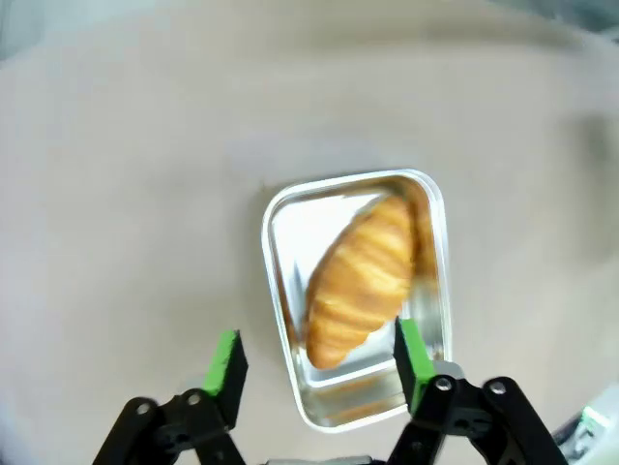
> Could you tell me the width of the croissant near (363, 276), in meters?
The croissant near (363, 276) measures 0.073 meters across.
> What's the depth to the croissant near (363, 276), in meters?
The camera sees the croissant near (363, 276) at a depth of 0.250 meters.
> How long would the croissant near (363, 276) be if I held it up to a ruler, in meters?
End to end, the croissant near (363, 276) spans about 0.135 meters.
